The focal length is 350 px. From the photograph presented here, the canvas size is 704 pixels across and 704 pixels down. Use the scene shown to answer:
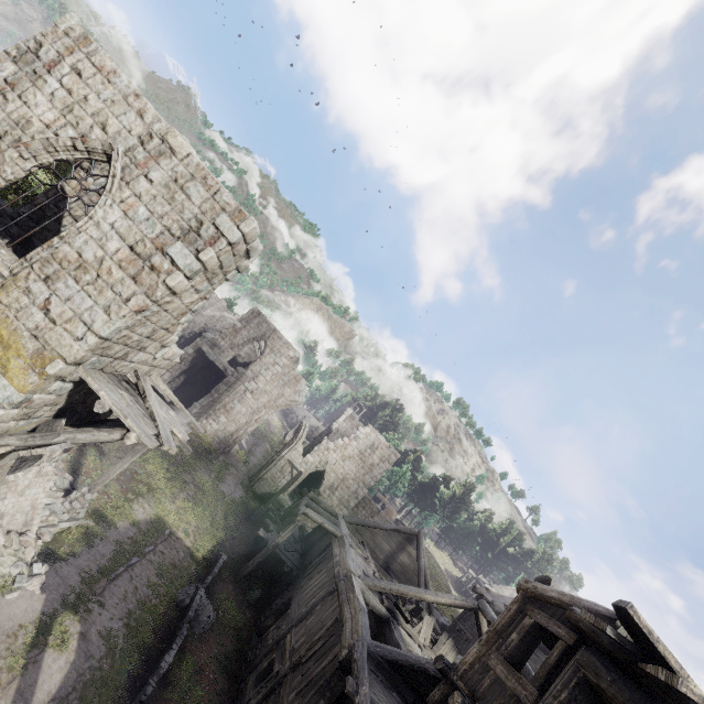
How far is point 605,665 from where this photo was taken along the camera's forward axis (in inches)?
226

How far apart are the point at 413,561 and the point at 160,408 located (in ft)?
69.2

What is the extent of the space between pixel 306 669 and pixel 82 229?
13.7 metres

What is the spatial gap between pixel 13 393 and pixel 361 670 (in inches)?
408

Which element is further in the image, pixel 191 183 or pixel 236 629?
pixel 236 629

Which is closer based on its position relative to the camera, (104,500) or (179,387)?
(104,500)

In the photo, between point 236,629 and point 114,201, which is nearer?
point 114,201

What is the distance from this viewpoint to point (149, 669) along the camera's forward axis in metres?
11.2

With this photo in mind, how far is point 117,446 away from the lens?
18.7 meters

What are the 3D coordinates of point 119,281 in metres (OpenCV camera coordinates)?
(-4.88, -1.48, 7.39)

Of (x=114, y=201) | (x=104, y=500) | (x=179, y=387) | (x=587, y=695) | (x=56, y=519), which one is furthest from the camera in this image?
(x=179, y=387)

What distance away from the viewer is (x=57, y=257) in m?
7.20

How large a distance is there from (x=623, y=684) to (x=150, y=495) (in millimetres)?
19104

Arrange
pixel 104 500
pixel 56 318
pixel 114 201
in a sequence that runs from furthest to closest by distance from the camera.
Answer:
pixel 104 500 → pixel 114 201 → pixel 56 318

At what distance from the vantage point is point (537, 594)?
7909 mm

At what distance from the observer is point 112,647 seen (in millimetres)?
10553

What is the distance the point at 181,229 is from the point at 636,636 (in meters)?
10.9

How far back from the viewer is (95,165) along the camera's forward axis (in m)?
10.7

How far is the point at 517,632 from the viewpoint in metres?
7.53

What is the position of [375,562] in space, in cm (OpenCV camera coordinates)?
(139, 1269, 2128)

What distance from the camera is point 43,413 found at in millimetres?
8229

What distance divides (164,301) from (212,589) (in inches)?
594

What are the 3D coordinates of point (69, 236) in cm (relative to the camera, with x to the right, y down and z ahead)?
(-578, -237, 722)
